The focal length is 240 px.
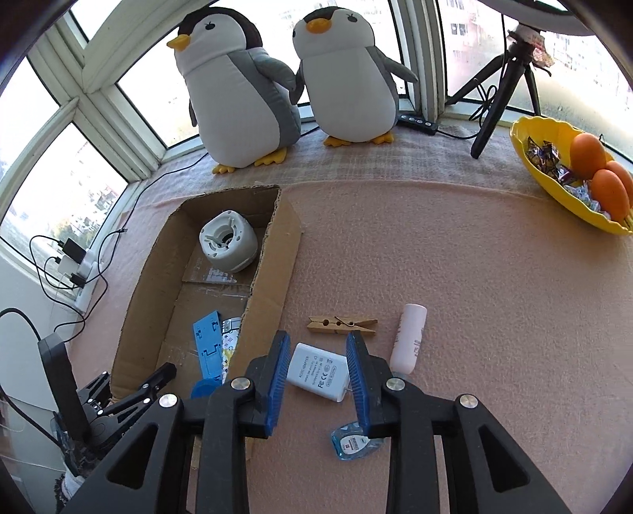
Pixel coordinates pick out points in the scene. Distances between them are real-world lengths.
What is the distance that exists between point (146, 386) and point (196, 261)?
0.562ft

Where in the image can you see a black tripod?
[503,87]

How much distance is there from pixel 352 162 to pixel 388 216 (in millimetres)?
111

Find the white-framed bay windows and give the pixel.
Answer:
[119,95]

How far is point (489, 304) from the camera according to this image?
17.5cm

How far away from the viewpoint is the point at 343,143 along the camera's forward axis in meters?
0.325

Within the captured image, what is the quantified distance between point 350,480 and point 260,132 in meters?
0.432

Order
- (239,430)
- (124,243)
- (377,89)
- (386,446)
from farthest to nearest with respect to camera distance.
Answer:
(124,243)
(377,89)
(386,446)
(239,430)

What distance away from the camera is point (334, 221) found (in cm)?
26.3

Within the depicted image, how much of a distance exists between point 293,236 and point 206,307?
12.8 centimetres

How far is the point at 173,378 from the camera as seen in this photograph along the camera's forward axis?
224mm

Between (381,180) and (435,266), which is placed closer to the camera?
(435,266)

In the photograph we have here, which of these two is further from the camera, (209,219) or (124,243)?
(124,243)

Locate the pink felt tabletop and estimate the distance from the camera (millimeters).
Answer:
(455, 276), 197 millimeters

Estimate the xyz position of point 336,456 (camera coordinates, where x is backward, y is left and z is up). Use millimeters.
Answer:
(-158, -15, -147)

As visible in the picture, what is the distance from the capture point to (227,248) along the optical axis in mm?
223

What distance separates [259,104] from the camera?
0.920 feet

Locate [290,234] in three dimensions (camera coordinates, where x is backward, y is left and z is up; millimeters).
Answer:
(-233, 27, 39)

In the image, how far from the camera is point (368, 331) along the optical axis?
0.624 ft

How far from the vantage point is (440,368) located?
168mm
